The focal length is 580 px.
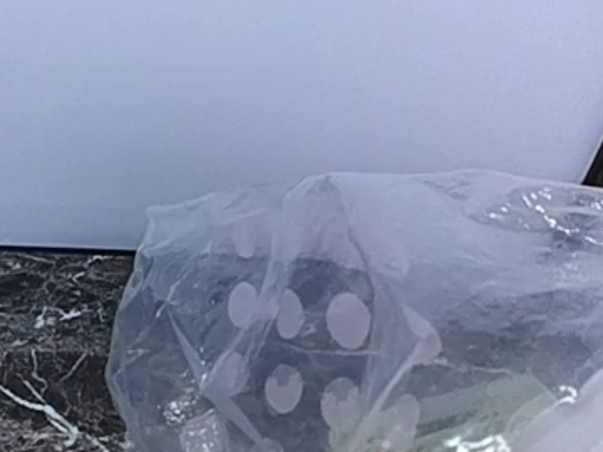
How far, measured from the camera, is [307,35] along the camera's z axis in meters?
0.518

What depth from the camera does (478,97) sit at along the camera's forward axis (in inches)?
24.06

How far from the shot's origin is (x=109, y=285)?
505 millimetres

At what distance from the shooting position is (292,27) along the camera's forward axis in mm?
509

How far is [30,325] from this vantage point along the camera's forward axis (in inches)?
17.09

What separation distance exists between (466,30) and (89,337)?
1.543 ft

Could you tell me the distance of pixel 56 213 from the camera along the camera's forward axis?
1.752 ft

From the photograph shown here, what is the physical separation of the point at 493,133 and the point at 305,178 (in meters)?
0.232

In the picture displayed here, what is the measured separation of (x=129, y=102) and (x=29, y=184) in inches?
5.04

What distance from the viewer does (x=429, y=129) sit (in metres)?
0.616

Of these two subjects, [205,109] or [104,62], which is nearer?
[104,62]

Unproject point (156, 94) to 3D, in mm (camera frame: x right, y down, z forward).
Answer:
(-129, -122, 505)

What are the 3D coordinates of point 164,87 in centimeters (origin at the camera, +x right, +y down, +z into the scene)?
(-12.1, -12.7, 50.4)

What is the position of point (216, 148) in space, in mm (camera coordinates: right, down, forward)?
(-81, -76, 553)

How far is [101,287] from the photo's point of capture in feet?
1.644

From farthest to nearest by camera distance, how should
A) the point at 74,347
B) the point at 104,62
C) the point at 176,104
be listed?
the point at 176,104
the point at 104,62
the point at 74,347

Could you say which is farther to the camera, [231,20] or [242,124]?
[242,124]

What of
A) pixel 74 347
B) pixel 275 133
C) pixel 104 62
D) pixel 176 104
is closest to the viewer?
pixel 74 347

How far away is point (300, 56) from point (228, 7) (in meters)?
0.084

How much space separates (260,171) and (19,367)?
0.303 meters

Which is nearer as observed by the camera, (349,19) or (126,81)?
(126,81)

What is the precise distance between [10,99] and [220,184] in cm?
22.2

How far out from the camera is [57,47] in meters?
0.450
